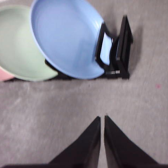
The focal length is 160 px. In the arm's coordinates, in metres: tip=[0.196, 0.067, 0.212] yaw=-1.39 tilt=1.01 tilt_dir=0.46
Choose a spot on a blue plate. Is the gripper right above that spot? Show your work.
Blue plate: at (65, 38)
Going straight down, the gripper lands at: (146, 157)
Error right in the image ≈ -0.117 m
Error up in the image ≈ 0.225 m
Image right, in the arm's axes = (cos(yaw), sin(yaw)) = (cos(-1.39), sin(-1.39)) = (0.180, -0.984)
Image up, in the arm's axes = (-sin(yaw), cos(yaw)) = (0.984, 0.180)
Move = error right × image right + error up × image up = -0.117 × (0.180, -0.984) + 0.225 × (0.984, 0.180) = (0.200, 0.156) m
Target = tip + move = (0.196, 0.067) + (0.200, 0.156) = (0.396, 0.223) m
Length of the move = √(0.200² + 0.156²) = 0.254 m
Lined up (within 0.02 m)? 0.254 ≥ 0.02, so no
